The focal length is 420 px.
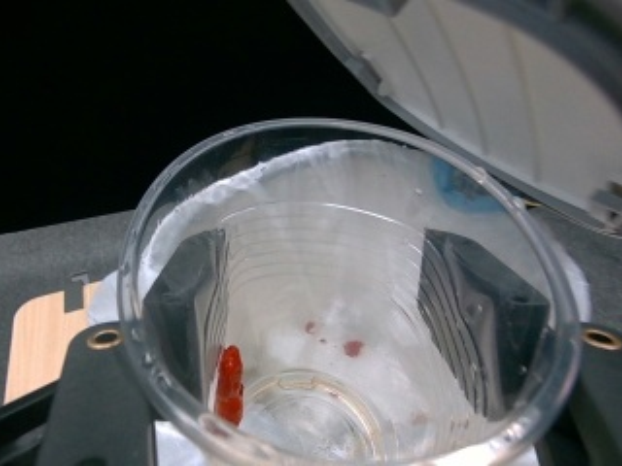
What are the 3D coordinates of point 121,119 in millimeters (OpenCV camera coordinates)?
(-534, -320, 1156)

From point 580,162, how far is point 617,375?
0.140m

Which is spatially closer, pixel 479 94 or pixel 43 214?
pixel 479 94

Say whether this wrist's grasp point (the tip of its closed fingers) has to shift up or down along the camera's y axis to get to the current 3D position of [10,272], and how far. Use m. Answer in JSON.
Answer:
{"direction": "down", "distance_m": 0.123}

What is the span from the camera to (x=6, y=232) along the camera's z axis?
131.4cm

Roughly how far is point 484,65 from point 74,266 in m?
1.439

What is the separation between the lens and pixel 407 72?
232mm

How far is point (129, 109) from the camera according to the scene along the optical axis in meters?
1.141

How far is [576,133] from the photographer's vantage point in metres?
0.162

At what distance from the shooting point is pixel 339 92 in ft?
4.235

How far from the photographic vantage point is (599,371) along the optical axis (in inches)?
2.56

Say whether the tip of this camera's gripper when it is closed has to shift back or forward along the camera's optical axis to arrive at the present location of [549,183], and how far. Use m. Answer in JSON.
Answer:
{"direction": "forward", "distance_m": 0.104}

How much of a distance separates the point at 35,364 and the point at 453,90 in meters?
0.463

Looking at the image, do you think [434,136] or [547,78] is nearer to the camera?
[547,78]

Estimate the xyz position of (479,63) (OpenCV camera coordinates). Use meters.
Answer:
(0.067, -0.068, 0.173)

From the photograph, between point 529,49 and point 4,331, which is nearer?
point 529,49

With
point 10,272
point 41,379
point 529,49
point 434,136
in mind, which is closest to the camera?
point 529,49

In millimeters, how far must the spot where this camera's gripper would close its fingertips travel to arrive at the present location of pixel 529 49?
100

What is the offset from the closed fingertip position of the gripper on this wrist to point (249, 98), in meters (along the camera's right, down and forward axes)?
(-0.182, -0.399, 1.106)

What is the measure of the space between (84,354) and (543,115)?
177mm

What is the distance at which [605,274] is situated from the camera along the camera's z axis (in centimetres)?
137.1

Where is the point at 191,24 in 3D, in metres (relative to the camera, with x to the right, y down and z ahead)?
(-0.297, -0.518, 1.026)

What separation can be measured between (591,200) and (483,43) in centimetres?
7.7

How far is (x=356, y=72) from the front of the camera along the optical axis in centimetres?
26.2

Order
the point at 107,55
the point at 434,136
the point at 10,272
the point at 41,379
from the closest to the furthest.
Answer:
the point at 434,136
the point at 41,379
the point at 107,55
the point at 10,272

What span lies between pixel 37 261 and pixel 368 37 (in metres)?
1.464

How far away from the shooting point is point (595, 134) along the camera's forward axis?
0.153 m
